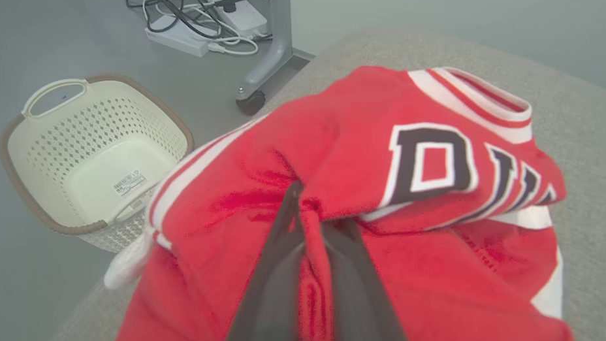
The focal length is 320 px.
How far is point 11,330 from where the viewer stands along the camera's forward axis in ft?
1.649

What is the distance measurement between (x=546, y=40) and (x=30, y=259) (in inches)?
37.44

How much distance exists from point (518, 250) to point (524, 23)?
495 mm

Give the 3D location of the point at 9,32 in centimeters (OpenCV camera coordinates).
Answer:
(-90.5, -42.7, 98.8)

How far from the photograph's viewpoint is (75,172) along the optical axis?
0.661 m

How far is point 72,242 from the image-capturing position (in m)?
0.587

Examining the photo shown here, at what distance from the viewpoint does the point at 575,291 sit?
0.160 meters

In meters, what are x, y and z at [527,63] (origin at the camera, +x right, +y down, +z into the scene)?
(0.220, -0.105, 0.298)

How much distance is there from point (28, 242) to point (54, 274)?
0.331 feet

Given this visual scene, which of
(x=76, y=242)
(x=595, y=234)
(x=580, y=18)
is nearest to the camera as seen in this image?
(x=595, y=234)

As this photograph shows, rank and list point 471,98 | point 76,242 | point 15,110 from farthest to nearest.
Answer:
point 15,110
point 76,242
point 471,98

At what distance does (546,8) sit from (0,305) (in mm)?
985

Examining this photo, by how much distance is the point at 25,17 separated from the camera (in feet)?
3.385

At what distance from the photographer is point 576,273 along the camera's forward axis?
0.544 feet

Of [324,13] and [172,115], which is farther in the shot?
[324,13]

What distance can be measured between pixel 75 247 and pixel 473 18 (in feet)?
2.615

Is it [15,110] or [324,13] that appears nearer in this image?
[324,13]

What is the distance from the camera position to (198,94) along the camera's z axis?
0.814 m

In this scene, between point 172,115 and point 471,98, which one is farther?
point 172,115

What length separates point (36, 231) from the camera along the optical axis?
1.996 feet

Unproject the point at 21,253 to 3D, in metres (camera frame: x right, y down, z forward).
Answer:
(-0.504, 0.149, 0.581)

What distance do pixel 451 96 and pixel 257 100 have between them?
63.1 centimetres

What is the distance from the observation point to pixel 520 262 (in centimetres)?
15.4
